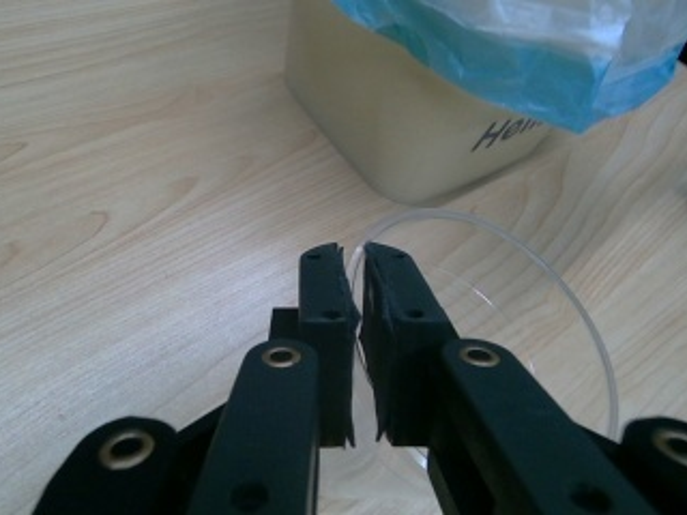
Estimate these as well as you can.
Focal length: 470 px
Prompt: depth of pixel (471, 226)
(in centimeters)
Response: The depth is 27.9 centimeters.

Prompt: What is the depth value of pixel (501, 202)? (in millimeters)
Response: Looks like 295 millimeters.

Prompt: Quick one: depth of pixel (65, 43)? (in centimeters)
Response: Roughly 28.2 centimeters from the viewpoint.

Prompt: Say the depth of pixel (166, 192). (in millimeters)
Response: Maybe 240 millimeters.

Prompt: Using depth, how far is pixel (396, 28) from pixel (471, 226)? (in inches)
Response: Straight line: 4.9 inches.

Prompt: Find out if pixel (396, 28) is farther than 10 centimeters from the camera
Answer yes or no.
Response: Yes.

